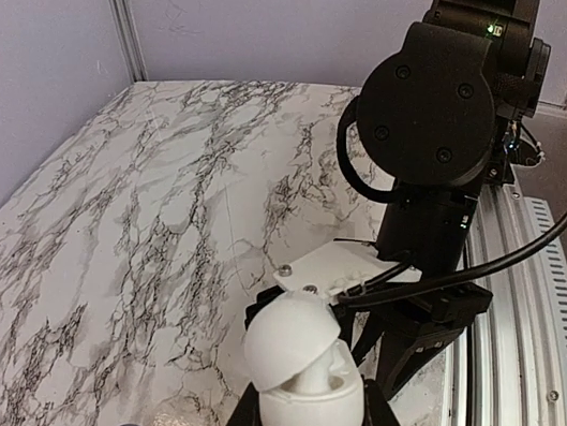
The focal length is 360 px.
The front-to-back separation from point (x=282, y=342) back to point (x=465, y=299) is 11.2 cm.
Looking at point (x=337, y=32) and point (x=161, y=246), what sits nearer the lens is point (x=161, y=246).
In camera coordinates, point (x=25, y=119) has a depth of 55.4 cm.
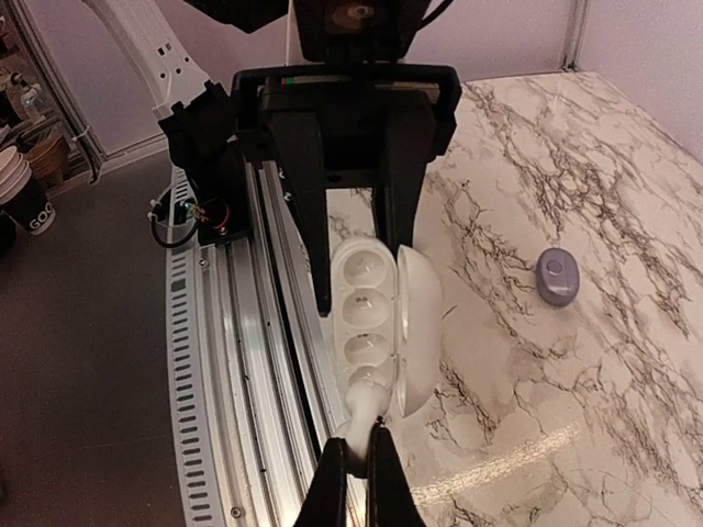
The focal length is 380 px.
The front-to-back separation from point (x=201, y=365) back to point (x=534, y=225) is 5.8 cm.
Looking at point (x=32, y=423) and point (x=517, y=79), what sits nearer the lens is point (x=32, y=423).
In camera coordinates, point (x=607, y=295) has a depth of 34.3 cm.
